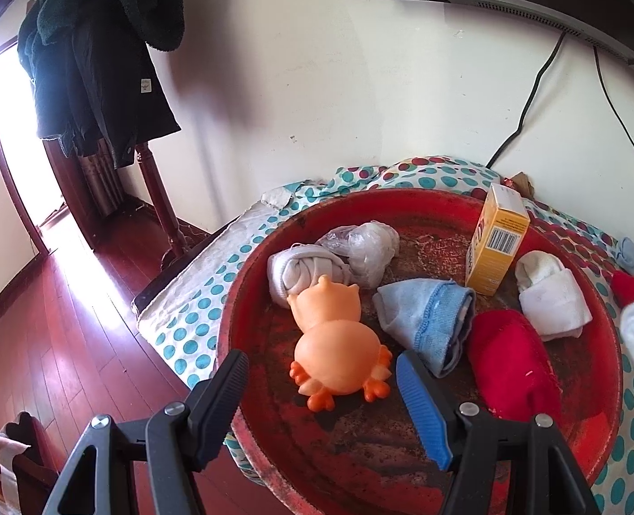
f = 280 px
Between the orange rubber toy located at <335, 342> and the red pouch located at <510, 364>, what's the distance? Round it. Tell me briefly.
Just about 10 centimeters.
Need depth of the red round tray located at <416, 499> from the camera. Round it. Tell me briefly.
Looks like 10 centimeters.
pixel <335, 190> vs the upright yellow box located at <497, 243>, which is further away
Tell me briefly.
Pixel <335, 190> is deeper.
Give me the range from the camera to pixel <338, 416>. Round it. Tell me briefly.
15 centimeters or so.
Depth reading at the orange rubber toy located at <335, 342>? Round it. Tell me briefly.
The orange rubber toy located at <335, 342> sits about 14 centimeters away.
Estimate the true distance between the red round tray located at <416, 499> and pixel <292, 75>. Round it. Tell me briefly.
Roughly 70 centimeters in a straight line.
